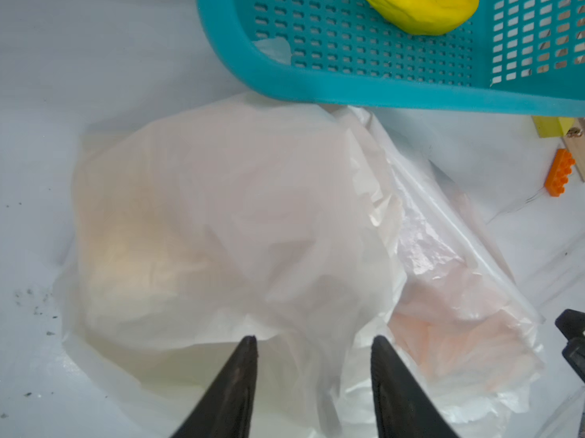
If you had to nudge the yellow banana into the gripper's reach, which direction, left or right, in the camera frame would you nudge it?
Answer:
left
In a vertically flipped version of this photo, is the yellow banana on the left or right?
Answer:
right
